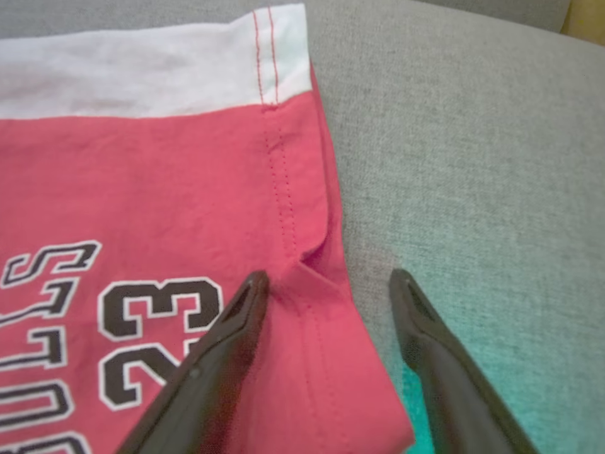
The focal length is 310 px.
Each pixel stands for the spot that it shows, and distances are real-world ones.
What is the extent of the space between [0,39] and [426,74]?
0.662 feet

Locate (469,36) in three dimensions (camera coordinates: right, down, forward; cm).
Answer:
(7.3, -8.3, 13.6)

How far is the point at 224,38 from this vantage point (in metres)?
0.141

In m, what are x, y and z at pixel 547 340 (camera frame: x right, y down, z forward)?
(0.072, 0.033, 0.084)

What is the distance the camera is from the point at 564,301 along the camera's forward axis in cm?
8.7

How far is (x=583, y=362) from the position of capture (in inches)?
3.17

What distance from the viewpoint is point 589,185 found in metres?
0.102

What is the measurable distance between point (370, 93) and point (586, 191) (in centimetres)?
8.5

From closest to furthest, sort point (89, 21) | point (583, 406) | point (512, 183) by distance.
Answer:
point (583, 406) → point (512, 183) → point (89, 21)

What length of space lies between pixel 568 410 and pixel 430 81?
12.2 centimetres

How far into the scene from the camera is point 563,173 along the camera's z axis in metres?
0.105

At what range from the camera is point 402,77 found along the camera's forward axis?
0.416 ft

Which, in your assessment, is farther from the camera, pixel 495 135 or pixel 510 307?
pixel 495 135

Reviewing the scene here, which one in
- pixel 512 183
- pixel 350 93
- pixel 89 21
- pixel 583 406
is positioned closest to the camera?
pixel 583 406

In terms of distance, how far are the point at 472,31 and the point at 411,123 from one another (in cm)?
6.2

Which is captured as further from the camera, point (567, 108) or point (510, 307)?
point (567, 108)

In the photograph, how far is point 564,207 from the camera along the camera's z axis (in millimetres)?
99

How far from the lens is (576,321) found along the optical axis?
0.085m

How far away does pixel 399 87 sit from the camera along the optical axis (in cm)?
12.5

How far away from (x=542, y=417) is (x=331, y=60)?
0.472ft

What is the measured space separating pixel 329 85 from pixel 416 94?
0.034 meters

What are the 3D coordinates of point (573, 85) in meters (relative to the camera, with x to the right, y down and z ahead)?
(0.111, -0.058, 0.121)
